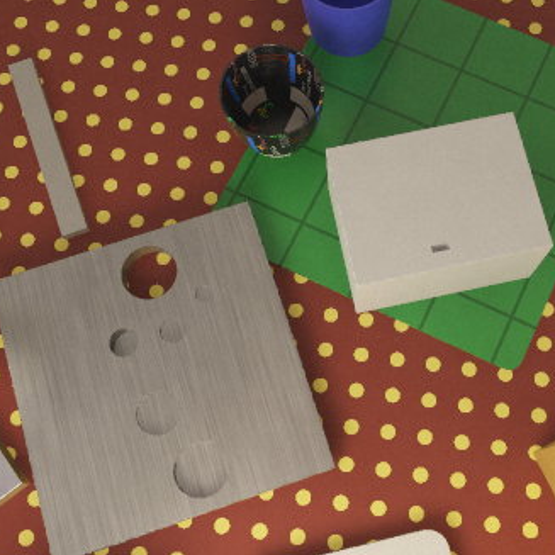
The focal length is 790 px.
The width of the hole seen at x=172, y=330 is 19mm.
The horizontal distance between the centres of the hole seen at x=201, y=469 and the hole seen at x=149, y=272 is 150mm.
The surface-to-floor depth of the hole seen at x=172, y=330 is 4mm.
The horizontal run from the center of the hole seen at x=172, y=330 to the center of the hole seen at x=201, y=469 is 102mm.
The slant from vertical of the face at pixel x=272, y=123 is 90°.
